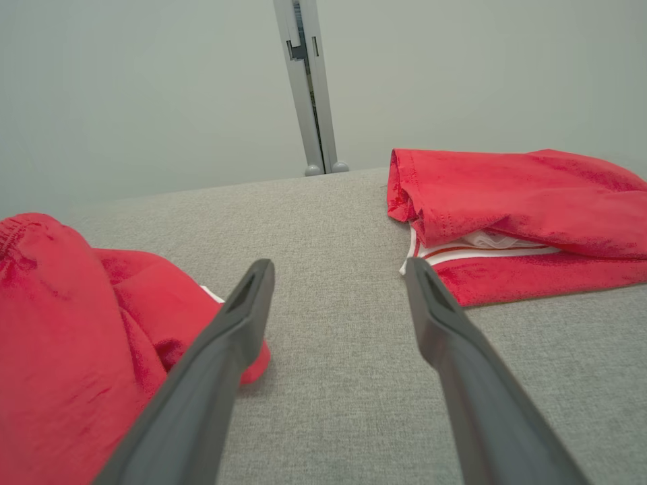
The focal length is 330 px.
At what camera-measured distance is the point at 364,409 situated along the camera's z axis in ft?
0.607

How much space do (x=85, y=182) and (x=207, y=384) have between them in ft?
3.358

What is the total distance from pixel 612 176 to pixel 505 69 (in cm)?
48.5

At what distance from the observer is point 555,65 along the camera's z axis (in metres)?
0.641

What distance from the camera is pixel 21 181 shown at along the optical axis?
88.0 cm

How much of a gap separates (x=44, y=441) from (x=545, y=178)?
0.385 m

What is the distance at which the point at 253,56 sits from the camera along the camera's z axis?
2.223ft

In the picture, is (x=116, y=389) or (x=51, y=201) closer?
(x=116, y=389)

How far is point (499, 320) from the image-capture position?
216 millimetres

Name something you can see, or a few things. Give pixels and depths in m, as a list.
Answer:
- garment (51, 337): 0.167 m

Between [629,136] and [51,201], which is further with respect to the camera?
[51,201]

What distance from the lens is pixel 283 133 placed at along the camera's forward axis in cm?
76.7

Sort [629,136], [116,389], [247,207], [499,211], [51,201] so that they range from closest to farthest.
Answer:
[116,389] → [499,211] → [247,207] → [629,136] → [51,201]

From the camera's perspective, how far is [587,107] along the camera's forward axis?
68.0cm

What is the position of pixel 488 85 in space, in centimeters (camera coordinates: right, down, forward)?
(33.7, -32.3, 67.4)

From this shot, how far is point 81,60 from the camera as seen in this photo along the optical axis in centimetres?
69.7

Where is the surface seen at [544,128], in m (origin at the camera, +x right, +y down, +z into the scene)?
(0.483, -0.248, 0.715)

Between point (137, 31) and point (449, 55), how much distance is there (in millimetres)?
626
